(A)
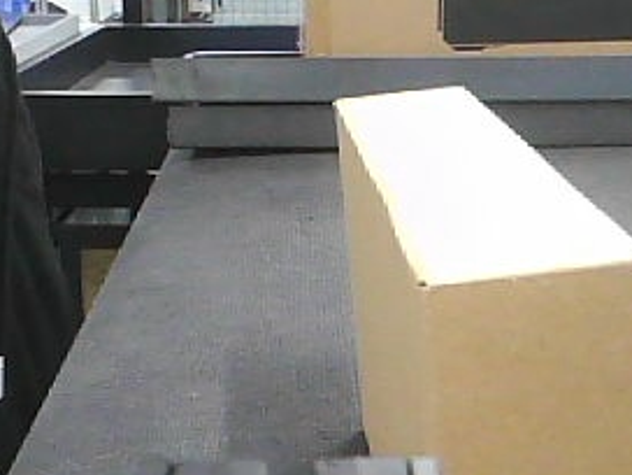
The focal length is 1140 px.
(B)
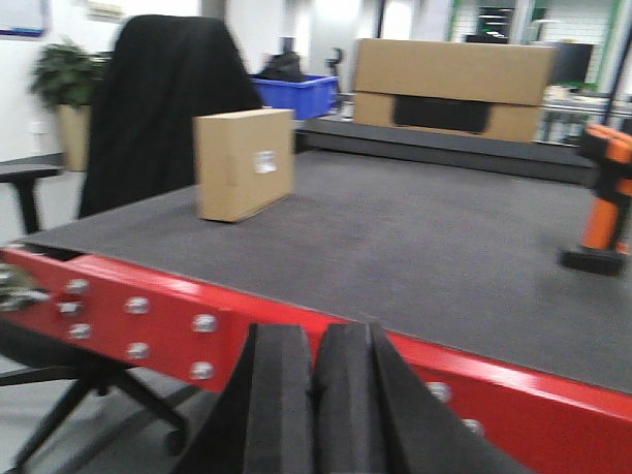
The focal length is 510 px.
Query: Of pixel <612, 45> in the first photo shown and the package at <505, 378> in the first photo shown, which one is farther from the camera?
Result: pixel <612, 45> in the first photo shown
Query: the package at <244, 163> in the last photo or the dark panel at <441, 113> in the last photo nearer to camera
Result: package
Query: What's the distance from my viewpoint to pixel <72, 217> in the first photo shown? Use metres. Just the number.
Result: 1.466
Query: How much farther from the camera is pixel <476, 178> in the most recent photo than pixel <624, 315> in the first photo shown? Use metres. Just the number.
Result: 0.852
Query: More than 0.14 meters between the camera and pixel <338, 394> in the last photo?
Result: No.
